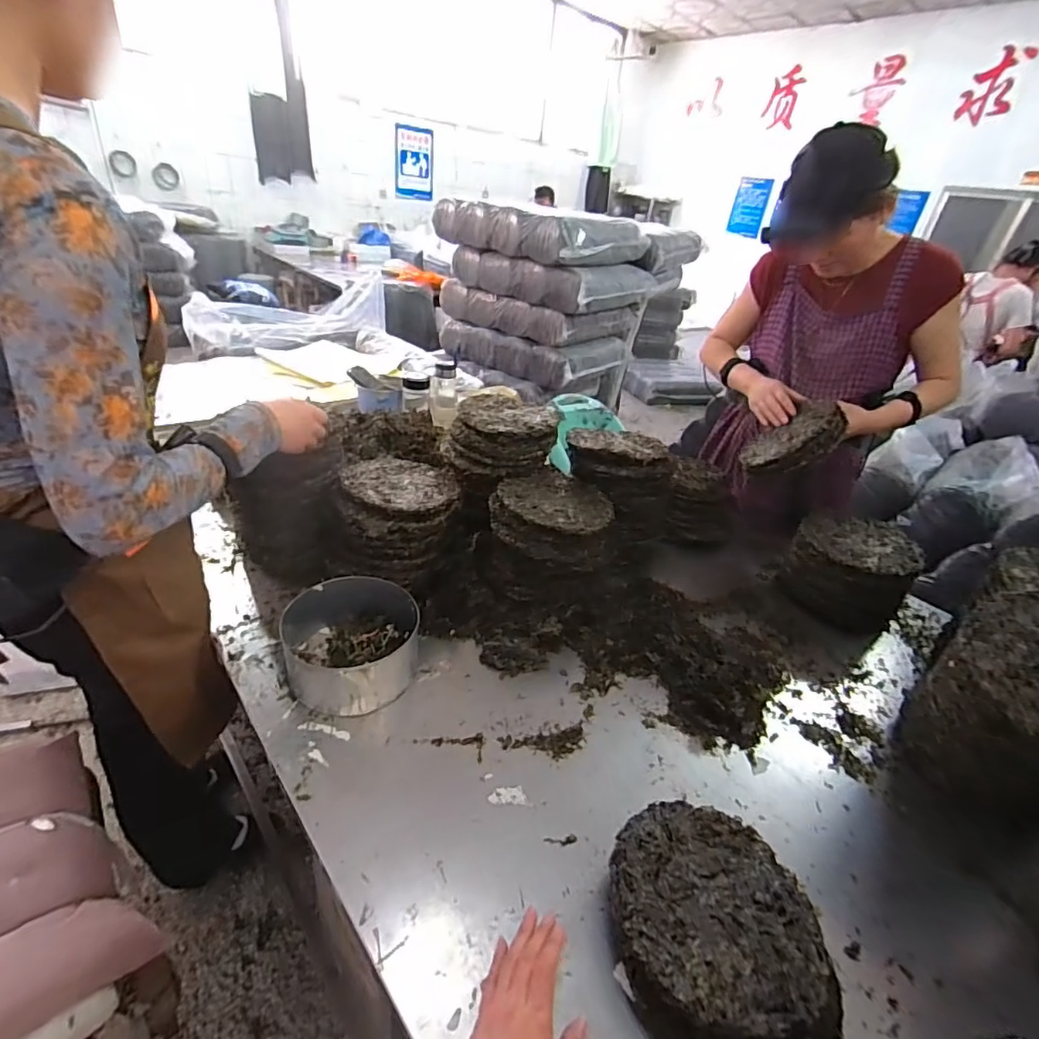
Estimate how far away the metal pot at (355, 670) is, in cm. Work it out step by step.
Opposite edges: (279, 640), (418, 640)
Actual size ≈ 20.5 cm
Size in the image = 418 - 279 = 139 px
Focal length ≈ 520 px
Distance = focal length × actual size / size in the image = 520 × 20.5 / 139 = 76.7 cm
